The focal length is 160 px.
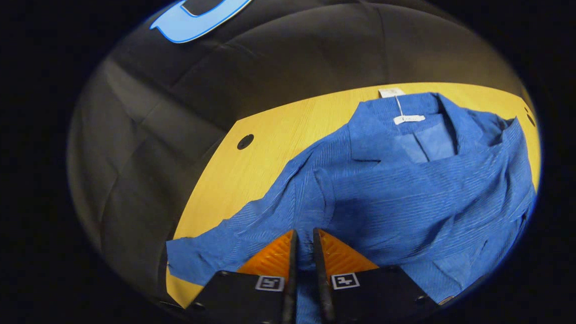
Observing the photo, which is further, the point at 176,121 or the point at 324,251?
the point at 176,121

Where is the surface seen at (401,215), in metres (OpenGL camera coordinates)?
(0.097, -0.053, -0.105)

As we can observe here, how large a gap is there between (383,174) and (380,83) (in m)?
0.30

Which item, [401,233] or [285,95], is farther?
[285,95]

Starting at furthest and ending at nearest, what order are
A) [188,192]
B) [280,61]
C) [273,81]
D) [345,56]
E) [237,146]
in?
[188,192]
[237,146]
[273,81]
[280,61]
[345,56]

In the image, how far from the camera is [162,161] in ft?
1.43

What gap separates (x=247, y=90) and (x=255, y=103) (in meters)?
0.06

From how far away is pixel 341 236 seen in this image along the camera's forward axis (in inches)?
4.82

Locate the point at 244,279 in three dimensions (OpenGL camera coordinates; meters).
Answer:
(-0.025, -0.072, -0.062)

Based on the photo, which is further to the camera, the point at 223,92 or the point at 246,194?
the point at 223,92

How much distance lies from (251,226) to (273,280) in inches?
5.34

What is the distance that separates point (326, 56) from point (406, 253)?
1.295 ft

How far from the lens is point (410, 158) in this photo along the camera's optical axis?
144 millimetres

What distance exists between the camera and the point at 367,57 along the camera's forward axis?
240 millimetres

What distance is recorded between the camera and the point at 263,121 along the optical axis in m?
0.43

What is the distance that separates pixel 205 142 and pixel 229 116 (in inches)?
5.52

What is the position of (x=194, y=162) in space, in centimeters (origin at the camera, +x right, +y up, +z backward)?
(-34.6, 0.0, -51.8)

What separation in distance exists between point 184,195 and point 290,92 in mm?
627

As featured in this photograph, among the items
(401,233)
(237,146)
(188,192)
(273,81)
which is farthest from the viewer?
(188,192)

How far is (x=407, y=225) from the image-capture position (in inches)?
3.79

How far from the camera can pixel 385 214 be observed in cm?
11.3

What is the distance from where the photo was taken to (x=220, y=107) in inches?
18.28

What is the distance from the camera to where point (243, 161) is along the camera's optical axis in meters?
0.35
